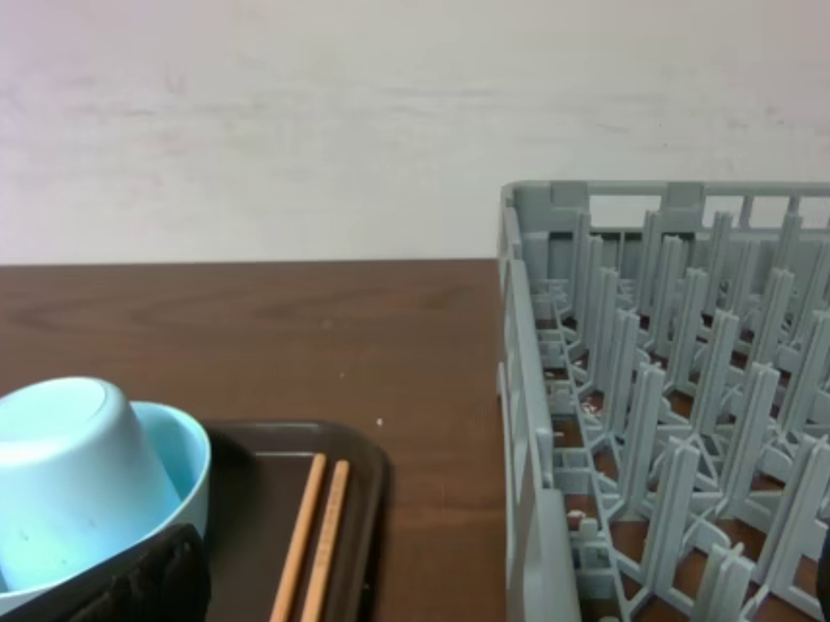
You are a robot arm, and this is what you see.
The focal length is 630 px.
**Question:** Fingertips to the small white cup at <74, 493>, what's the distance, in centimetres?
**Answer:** 22.8

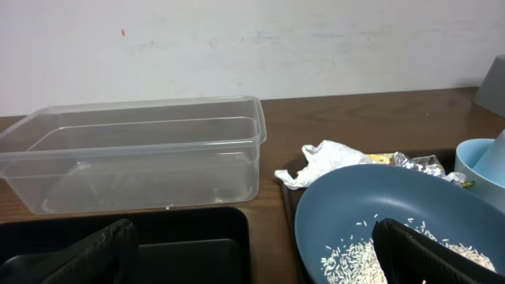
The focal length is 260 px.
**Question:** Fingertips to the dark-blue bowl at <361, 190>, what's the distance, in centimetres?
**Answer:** 25.3

